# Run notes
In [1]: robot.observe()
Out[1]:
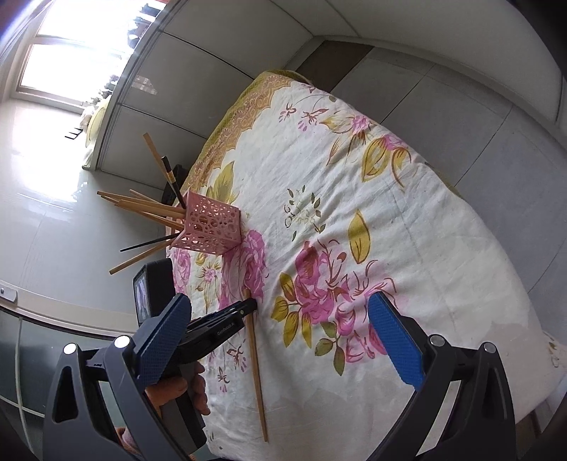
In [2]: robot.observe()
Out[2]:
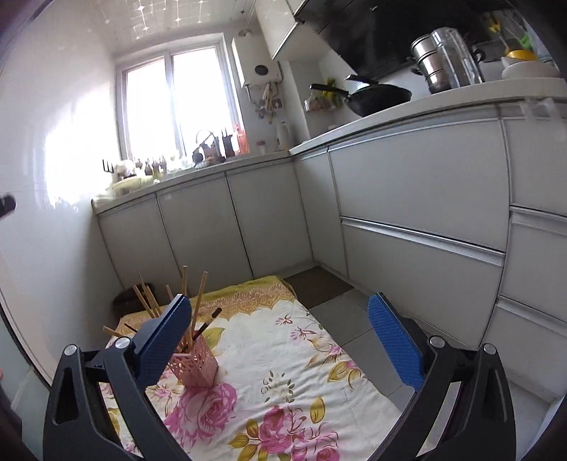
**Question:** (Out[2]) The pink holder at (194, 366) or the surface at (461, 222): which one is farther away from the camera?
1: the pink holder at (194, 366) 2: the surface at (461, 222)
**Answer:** 2

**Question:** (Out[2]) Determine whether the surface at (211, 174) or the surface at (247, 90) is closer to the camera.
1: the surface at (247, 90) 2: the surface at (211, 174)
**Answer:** 2

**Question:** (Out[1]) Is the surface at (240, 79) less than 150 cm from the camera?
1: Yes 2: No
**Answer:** 1

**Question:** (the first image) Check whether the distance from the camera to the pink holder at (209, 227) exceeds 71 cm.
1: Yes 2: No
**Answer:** 2

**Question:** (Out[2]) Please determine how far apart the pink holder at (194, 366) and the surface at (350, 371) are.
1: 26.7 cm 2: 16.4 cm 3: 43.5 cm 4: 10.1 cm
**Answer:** 1

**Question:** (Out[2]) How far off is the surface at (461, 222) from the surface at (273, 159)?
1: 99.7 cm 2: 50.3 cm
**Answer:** 1

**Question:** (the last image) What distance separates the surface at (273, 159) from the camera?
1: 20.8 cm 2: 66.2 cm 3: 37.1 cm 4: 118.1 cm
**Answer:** 4

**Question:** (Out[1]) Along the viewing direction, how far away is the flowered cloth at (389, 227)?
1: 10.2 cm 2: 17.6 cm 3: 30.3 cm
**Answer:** 2

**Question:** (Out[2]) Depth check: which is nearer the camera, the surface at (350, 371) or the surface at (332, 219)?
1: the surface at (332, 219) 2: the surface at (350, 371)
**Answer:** 2

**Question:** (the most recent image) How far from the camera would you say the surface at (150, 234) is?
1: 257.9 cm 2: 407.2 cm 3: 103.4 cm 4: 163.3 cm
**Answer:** 3

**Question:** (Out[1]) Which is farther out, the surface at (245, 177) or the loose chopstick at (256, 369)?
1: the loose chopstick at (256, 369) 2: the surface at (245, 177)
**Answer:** 2

